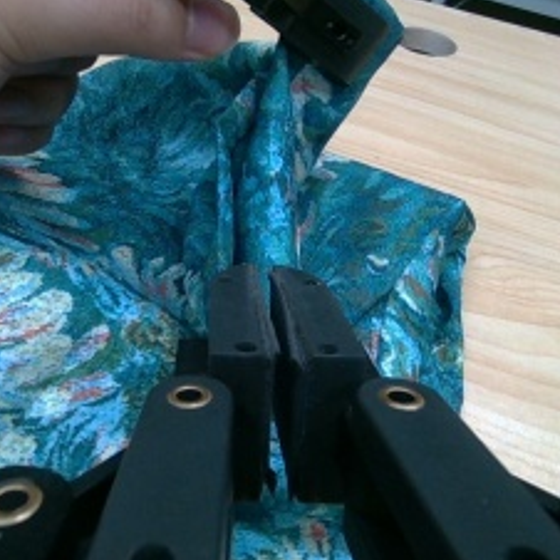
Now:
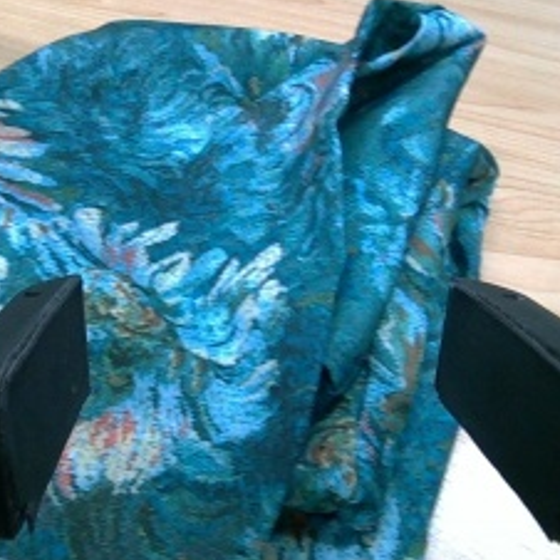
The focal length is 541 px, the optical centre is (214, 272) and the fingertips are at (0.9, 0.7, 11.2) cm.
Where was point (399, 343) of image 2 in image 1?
[399, 373]
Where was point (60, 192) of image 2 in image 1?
[95, 233]
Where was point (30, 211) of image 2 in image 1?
[77, 252]
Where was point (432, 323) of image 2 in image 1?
[423, 357]
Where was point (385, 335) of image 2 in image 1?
[387, 366]
